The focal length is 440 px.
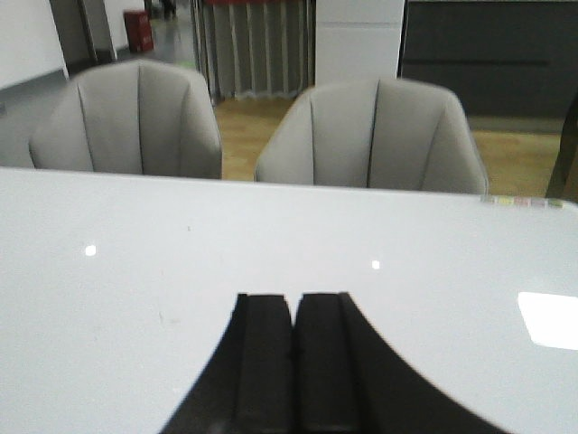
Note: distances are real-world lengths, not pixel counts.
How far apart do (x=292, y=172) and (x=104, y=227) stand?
1.330 feet

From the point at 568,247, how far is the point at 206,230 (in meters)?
0.565

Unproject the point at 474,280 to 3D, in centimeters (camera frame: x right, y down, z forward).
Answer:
(26.0, 10.2, 61.7)

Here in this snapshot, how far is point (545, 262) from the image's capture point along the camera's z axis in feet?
2.137

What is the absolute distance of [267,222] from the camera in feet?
2.483

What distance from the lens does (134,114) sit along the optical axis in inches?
46.28

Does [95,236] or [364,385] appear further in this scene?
[95,236]

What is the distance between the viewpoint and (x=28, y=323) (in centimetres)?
56.2

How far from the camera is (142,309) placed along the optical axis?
577 millimetres

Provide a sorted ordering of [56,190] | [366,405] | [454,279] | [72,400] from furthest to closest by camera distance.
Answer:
1. [56,190]
2. [454,279]
3. [72,400]
4. [366,405]

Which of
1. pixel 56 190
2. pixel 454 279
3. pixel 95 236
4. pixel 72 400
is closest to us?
pixel 72 400

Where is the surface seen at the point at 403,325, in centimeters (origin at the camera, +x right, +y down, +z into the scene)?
(14.3, 14.5, 54.4)

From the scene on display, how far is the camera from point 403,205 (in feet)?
2.617

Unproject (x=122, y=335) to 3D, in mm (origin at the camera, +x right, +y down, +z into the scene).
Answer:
(-197, 155, 539)

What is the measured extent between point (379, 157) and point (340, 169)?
0.091 m

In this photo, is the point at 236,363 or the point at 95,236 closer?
the point at 236,363

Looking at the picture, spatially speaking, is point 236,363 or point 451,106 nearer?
point 236,363

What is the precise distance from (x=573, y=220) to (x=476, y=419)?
81.7cm

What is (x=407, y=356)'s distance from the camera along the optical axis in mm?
505

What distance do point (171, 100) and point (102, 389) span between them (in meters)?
0.807

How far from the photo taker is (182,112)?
111.3cm

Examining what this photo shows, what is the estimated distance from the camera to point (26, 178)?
3.036ft

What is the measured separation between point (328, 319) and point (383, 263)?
1.878ft
